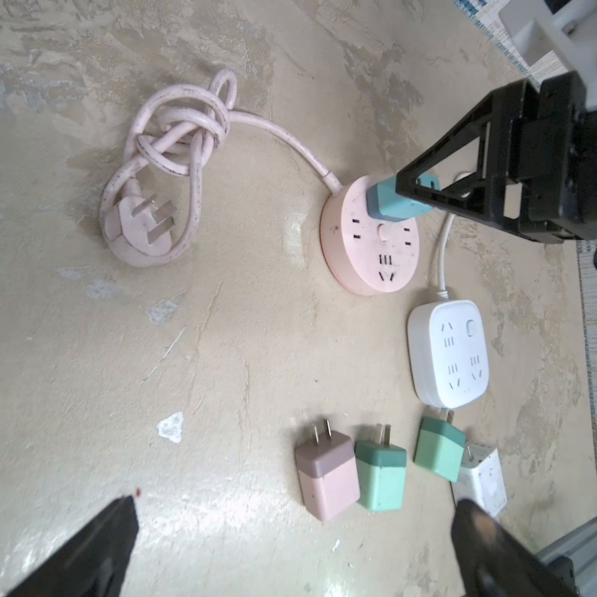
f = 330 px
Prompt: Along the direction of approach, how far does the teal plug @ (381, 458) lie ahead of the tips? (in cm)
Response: approximately 12.3 cm

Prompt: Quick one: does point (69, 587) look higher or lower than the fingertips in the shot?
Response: lower

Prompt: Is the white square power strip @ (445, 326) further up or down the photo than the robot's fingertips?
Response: up

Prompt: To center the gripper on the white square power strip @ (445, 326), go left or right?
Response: right

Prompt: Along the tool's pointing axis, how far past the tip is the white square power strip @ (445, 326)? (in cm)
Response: approximately 22.0 cm

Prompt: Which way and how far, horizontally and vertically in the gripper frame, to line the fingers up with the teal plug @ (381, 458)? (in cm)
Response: right 7.3 cm / down 15.1 cm

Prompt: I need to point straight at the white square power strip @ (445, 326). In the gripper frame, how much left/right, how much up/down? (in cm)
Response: right 15.4 cm / down 9.4 cm

